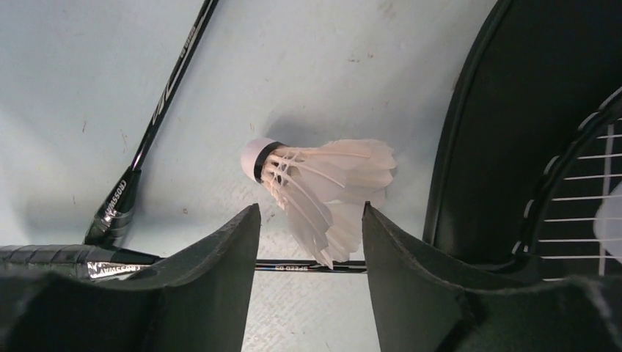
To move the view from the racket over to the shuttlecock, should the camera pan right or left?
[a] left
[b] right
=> [a]
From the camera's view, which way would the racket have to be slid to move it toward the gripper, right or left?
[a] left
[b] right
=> [a]
